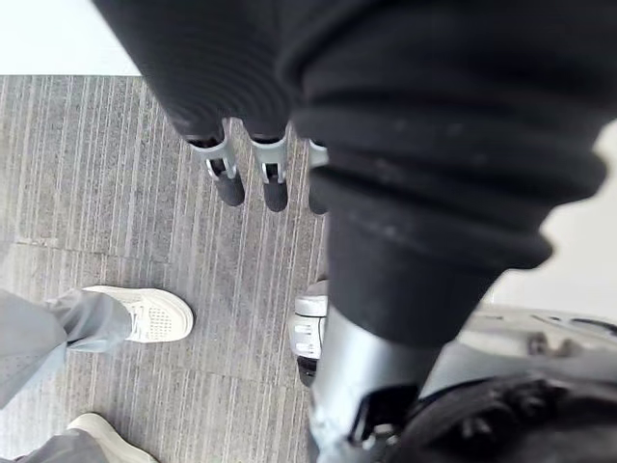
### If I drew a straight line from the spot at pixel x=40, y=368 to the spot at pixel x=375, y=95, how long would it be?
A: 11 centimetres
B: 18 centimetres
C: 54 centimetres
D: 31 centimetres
C

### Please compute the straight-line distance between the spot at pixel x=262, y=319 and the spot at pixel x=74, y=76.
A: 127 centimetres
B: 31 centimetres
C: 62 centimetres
C

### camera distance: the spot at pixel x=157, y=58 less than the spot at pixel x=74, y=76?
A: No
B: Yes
B

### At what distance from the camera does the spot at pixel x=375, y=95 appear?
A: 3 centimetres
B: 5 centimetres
B

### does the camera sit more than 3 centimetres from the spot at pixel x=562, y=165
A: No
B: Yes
B

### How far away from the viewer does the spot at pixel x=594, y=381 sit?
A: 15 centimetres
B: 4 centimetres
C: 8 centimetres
C

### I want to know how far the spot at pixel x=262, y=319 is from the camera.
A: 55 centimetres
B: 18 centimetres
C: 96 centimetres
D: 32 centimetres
A

